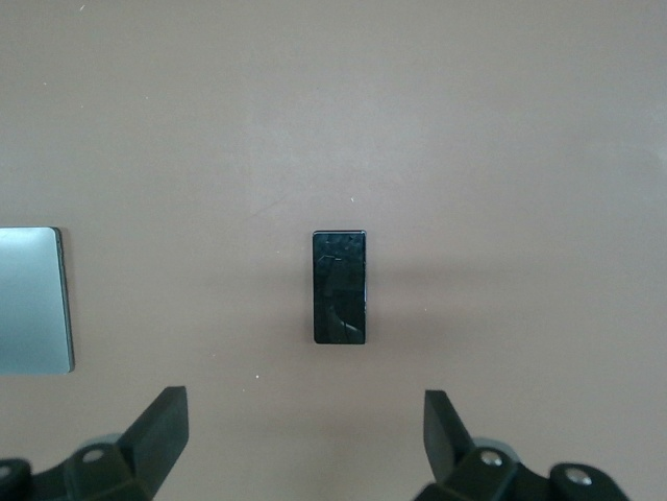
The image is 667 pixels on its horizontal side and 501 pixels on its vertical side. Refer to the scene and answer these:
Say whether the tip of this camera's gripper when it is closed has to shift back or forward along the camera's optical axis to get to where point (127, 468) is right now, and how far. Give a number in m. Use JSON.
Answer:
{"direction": "back", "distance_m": 0.055}

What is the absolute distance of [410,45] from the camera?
519mm

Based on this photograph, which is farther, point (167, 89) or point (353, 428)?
point (353, 428)

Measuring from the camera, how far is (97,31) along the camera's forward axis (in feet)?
1.739

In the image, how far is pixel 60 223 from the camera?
1.838 feet

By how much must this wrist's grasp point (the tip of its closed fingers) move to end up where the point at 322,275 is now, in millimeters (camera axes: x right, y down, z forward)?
(-8, -29, 384)

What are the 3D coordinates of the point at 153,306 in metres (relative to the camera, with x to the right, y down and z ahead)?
(-0.258, 0.077, 0.568)

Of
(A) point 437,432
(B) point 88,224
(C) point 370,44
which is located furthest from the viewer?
(B) point 88,224

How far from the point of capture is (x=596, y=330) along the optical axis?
0.552 meters

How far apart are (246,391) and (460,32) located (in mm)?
566

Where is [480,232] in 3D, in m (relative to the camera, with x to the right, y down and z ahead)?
(0.195, -0.027, 0.543)

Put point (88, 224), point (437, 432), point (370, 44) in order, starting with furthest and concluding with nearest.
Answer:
point (88, 224)
point (370, 44)
point (437, 432)

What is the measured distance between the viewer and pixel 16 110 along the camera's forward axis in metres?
0.545

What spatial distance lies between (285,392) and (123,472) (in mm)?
493

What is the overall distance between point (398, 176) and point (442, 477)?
17.87 inches

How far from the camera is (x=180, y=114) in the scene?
538 millimetres

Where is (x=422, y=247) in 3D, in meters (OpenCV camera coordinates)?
(0.117, -0.006, 0.548)

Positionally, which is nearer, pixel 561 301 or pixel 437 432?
pixel 437 432

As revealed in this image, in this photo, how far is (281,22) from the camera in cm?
52.1

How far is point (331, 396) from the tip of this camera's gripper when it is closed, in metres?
0.436

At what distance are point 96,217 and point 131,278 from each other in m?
0.097

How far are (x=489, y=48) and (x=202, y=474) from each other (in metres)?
0.717

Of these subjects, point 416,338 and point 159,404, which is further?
point 416,338

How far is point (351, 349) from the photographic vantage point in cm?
56.6

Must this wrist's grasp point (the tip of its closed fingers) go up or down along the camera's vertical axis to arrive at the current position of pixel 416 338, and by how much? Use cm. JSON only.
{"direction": "down", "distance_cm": 6.1}

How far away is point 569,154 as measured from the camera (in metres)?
0.528

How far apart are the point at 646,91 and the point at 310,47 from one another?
439 mm
